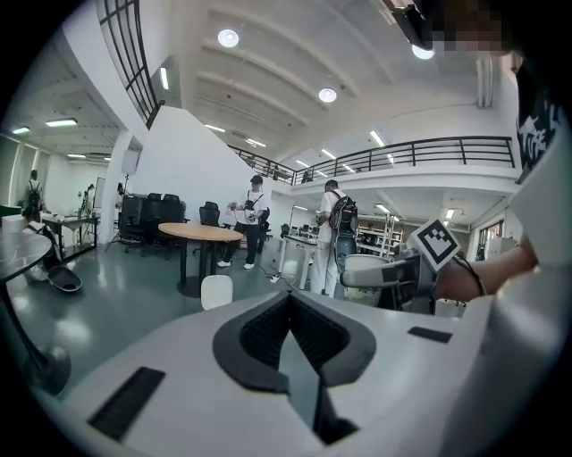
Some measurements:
How much distance lies between the surface at (207,134) and the surface at (268,283), point to point?
Answer:
13.1 ft
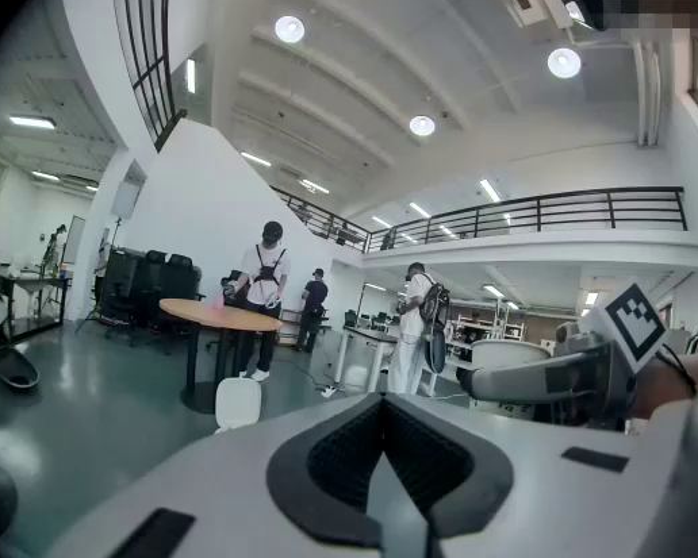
How much distance lies between the surface at (314,365) and the surface at (338,164), point to point?
Answer:
21.7 ft
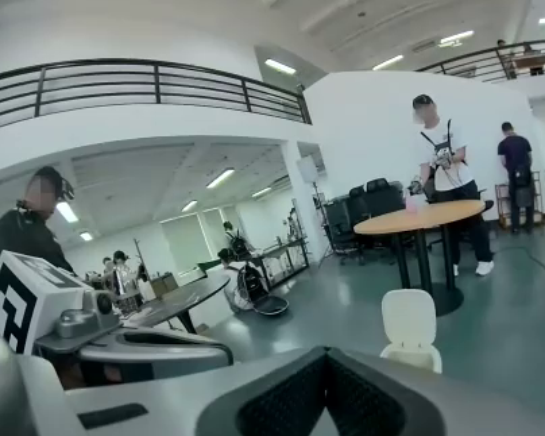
How much distance lies between the surface at (402,262) and the surface at (335,239), point to point?
Answer:
5.6 ft
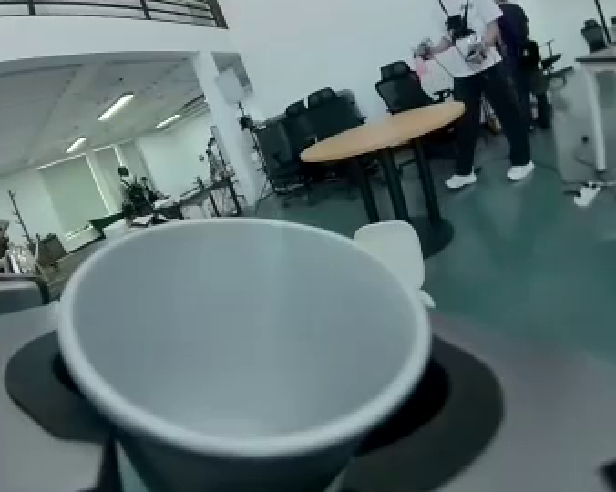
How much distance lies between the surface at (323,37) and the surface at (361,113), point to point?
Answer:
3.8 ft
